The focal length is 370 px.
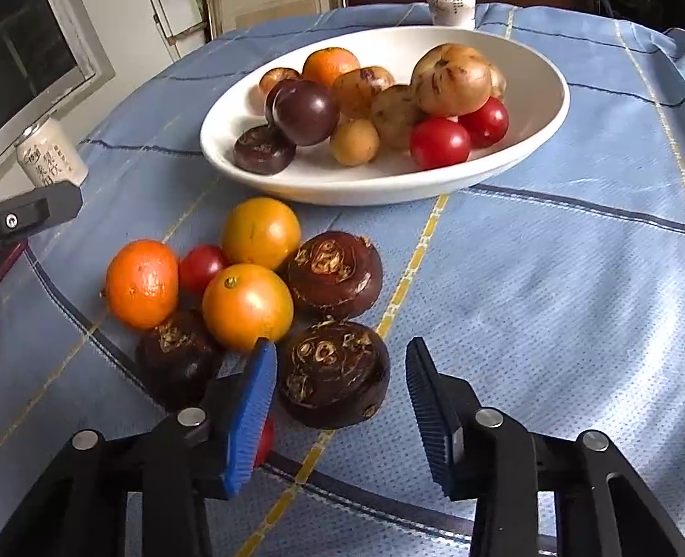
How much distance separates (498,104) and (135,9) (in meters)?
1.553

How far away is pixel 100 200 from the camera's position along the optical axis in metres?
0.291

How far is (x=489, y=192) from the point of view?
0.188 m

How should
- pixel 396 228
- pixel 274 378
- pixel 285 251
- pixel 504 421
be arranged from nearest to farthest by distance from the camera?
pixel 504 421 < pixel 274 378 < pixel 285 251 < pixel 396 228

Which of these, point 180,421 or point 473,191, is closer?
point 180,421

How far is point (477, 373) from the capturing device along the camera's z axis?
13.3cm

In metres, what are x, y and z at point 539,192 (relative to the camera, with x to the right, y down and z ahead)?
(0.109, -0.046, 0.180)

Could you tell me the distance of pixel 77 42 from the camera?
915mm

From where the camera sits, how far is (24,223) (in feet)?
0.369

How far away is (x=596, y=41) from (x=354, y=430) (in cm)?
49.6

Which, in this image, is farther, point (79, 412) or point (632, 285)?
point (79, 412)

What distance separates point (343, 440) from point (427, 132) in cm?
14.7

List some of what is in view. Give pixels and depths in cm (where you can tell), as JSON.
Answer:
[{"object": "dark brown water chestnut", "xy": [333, 373]}, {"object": "white plate", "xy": [519, 145], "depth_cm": 14.8}, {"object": "blue tablecloth", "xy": [581, 294], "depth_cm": 13.9}]

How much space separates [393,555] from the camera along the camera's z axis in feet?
0.318

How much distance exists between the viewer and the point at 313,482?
4.73 inches

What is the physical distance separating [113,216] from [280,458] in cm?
24.6

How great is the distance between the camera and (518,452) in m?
0.064

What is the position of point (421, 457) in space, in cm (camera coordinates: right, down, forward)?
(2.8, 6.4, 11.8)
